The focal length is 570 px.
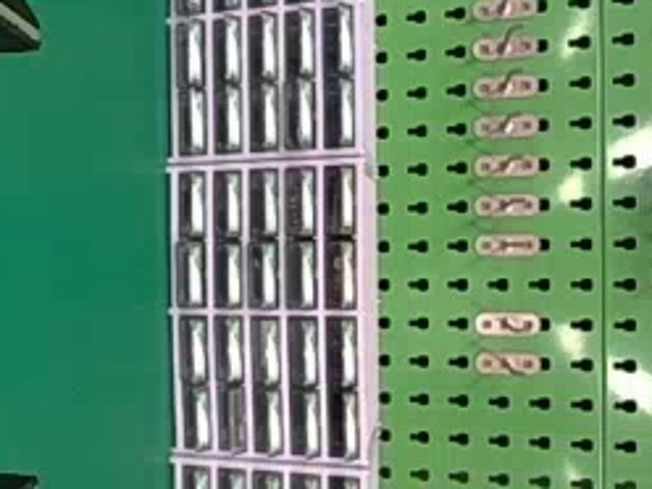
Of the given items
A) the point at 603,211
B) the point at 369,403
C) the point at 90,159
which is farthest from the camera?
the point at 603,211

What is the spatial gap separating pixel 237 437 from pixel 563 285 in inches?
17.07

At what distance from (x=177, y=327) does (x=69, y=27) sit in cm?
32.4

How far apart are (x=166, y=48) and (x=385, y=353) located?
45.9 centimetres

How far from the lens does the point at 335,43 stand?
0.615 metres

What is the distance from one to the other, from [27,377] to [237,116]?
346 millimetres

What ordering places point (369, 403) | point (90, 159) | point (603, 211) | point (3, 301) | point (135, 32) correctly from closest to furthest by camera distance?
1. point (3, 301)
2. point (90, 159)
3. point (135, 32)
4. point (369, 403)
5. point (603, 211)

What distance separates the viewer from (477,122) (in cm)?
73.0

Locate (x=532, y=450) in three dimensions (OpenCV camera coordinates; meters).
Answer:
(0.258, 0.259, 0.705)

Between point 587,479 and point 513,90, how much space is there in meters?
0.492

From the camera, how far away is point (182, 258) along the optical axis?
2.072 feet

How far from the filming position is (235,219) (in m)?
0.625

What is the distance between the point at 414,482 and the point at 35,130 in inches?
23.68

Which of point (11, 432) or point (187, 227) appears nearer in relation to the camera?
point (11, 432)

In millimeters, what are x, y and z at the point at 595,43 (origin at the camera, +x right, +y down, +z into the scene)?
(330, -246, 706)

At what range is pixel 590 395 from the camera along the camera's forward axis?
69.5 cm

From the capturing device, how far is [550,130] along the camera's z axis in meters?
0.713

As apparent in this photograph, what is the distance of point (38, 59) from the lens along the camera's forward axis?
43.4 centimetres

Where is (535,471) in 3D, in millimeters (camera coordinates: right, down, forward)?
(262, 285, 703)

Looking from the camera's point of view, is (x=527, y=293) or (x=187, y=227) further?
(x=527, y=293)

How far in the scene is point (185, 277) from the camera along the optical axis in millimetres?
632

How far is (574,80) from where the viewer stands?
0.709 metres

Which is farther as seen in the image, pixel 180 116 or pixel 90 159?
pixel 180 116
